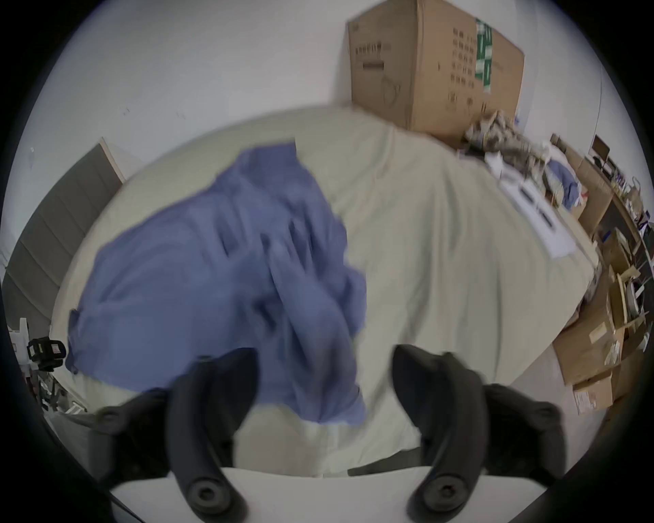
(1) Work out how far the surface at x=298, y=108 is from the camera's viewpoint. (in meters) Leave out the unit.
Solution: 0.720
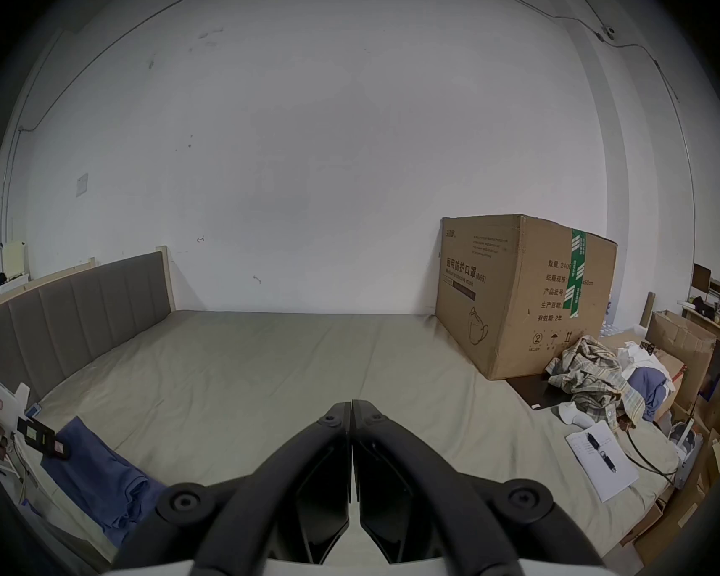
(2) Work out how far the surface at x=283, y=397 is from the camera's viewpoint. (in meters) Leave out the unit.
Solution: 0.555
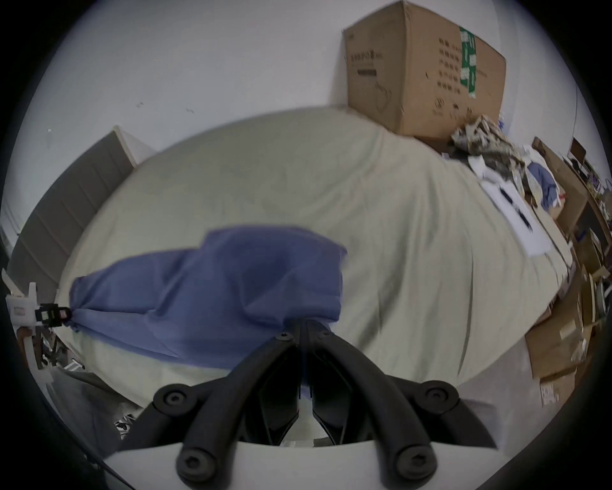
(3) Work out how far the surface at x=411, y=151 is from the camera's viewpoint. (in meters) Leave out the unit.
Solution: 0.385
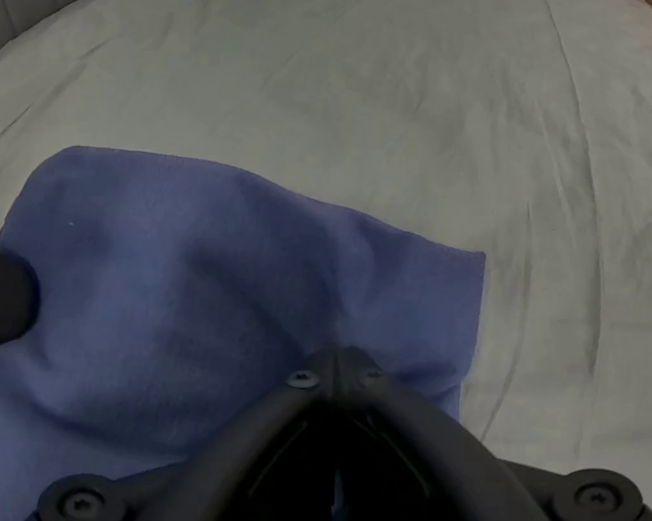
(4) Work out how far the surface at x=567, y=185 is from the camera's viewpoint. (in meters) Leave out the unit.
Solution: 0.166
